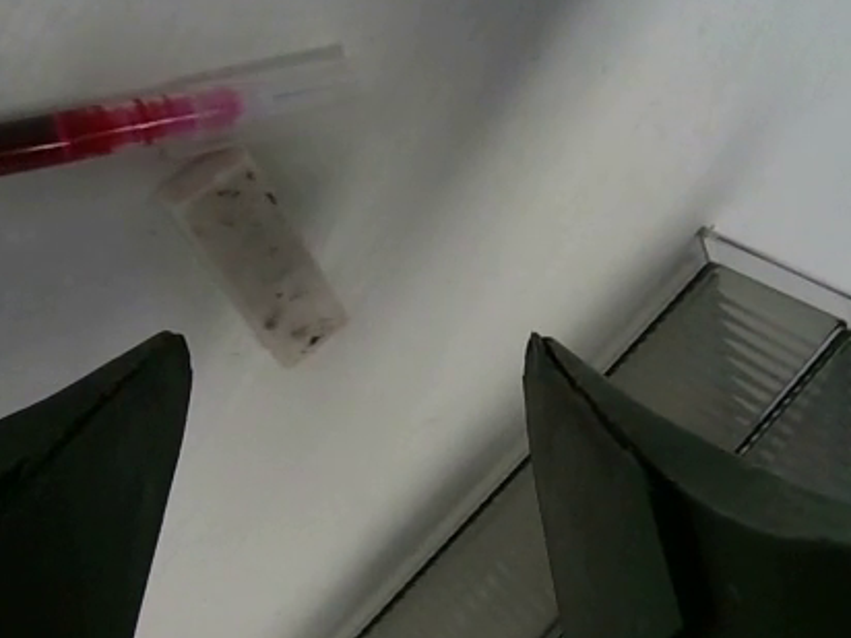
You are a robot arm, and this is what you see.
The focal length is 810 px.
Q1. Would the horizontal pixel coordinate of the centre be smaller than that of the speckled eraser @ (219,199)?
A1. no

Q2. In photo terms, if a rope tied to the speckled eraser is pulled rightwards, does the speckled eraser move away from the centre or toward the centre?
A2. toward the centre

